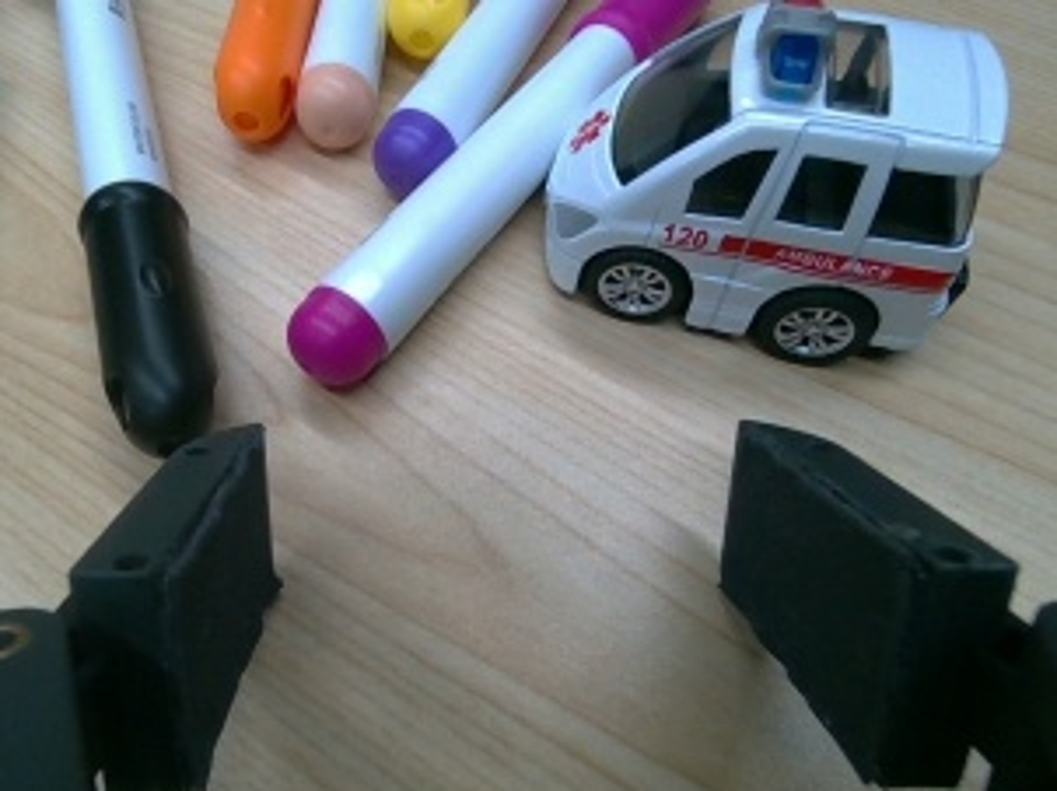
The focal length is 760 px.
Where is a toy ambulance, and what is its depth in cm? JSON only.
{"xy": [789, 166], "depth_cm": 10.1}
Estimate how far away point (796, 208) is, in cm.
10.6
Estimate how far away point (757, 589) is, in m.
0.084
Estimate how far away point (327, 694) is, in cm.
9.9
